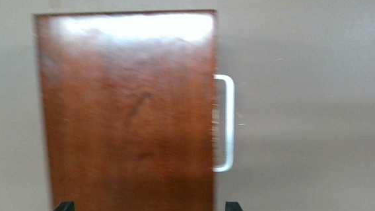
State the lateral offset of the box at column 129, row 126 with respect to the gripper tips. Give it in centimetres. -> About 4.5 centimetres left.
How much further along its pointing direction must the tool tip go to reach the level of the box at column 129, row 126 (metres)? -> 0.215 metres along the approach axis.
